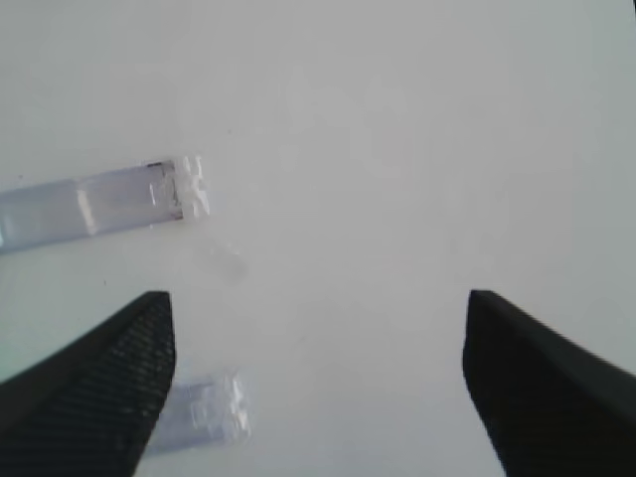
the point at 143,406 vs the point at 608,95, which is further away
the point at 608,95
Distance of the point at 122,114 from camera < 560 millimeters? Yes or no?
yes
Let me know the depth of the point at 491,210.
286 millimeters
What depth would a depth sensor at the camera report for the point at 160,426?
275 millimeters
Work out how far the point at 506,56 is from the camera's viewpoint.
289 millimeters
